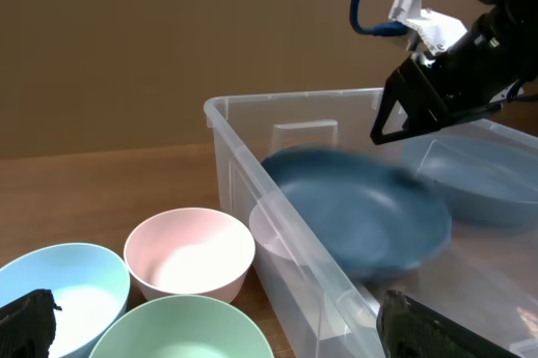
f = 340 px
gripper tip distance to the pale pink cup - 266 mm.
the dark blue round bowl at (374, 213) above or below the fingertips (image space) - Above.
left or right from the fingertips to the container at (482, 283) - Right.
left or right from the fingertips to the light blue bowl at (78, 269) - Left.
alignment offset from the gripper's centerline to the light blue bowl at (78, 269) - 131 mm left, then 134 mm down.
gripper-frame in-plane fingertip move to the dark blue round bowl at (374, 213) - 173 mm right, then 118 mm down.
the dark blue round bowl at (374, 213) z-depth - 375 mm.
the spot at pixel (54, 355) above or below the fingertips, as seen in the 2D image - Below.
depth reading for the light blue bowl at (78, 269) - 313 mm.
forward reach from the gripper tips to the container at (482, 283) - 184 mm.
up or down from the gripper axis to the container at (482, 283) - Down.
